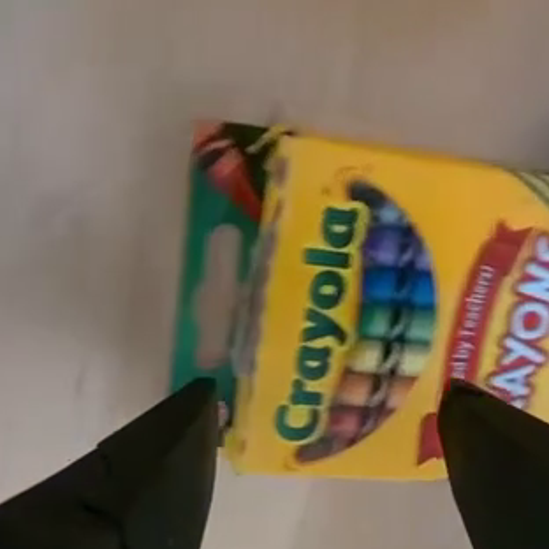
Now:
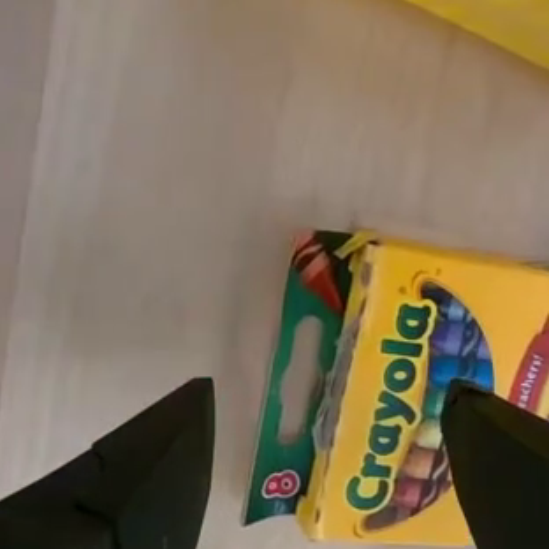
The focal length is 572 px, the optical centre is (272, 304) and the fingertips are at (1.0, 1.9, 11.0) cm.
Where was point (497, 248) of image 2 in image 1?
[440, 143]
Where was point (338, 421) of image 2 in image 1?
[259, 342]
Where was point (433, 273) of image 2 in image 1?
[363, 170]
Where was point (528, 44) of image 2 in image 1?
out of view
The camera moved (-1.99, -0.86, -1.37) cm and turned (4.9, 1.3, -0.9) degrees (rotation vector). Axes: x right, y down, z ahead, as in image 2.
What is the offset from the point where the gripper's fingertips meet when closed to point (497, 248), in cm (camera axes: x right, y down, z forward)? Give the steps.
Same point in image 1: (440, 143)
Lens distortion: small
With the camera's turn undone = (440, 143) rotated by (-4.9, -1.3, 0.9) degrees = (425, 198)
Parallax in x = 425 - 497 = -72 px
Pixels from centre = 425 - 272 = 153 px
Depth = (focal length * move right - pixels from centre * move ahead) / parallax = (572 * (-1.99) - 153 * (-1.37)) / (-72) = (-1138.28 - (-209.61)) / (-72) = -928.67 / (-72) = 12.9 cm
Right of the camera = (x - centre x) * depth / focal length = (497 - 272) * 12.9 / 572 = 5.1 cm
Down from the camera = (y - centre y) * depth / focal length = (248 - 304) * 12.9 / 572 = -1.3 cm
From the fingertips = (right, down, depth) - fingertips = (5.1, -1.3, 12.9) - (1.0, 1.9, 11.0) = (4.1, -3.2, 1.9) cm
Between the fingers? no
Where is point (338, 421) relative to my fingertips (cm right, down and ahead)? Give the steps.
Same point in image 1: (259, 342)
Lens distortion: small
With the camera's turn undone = (259, 342) rotated by (-4.9, -1.3, 0.9) degrees = (245, 391)
Parallax in x = 245 - 338 = -93 px
Pixels from centre = 245 - 272 = -27 px
Depth = (focal length * move right - pixels from centre * move ahead) / parallax = (572 * (-1.99) - (-27) * (-1.37)) / (-93) = (-1138.28 - 36.99) / (-93) = -1175.27 / (-93) = 12.6 cm
Right of the camera = (x - centre x) * depth / focal length = (338 - 272) * 12.6 / 572 = 1.5 cm
Down from the camera = (y - centre y) * depth / focal length = (421 - 304) * 12.6 / 572 = 2.6 cm
From the fingertips = (right, down, depth) - fingertips = (1.5, 2.6, 12.6) - (1.0, 1.9, 11.0) = (0.5, 0.7, 1.6) cm
Between the fingers? maybe
